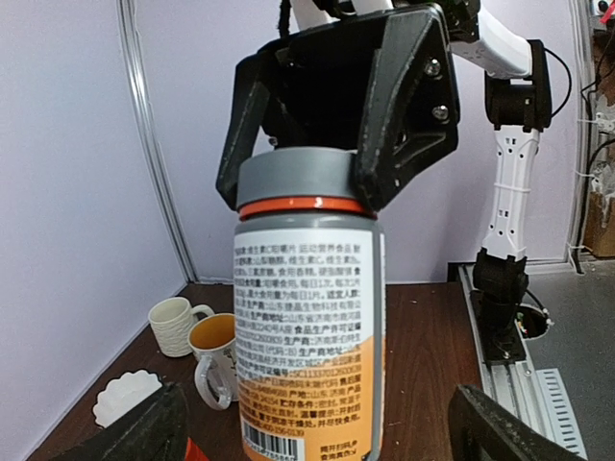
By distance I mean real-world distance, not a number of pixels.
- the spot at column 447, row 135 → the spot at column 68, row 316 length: 0.700 m.
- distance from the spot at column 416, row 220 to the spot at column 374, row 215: 0.620 m.
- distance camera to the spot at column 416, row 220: 0.684 m.
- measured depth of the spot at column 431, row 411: 0.382 m.
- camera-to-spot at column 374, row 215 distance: 0.099 m.
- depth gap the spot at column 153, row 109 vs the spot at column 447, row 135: 0.595 m.
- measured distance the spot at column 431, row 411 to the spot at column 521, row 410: 0.128 m.
